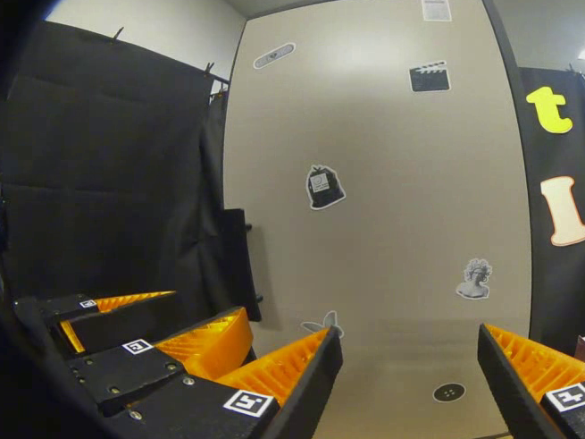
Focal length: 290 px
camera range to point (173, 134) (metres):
0.83
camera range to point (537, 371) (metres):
0.06
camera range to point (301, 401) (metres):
0.09
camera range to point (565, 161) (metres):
0.62
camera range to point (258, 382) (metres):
0.10
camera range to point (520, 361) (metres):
0.08
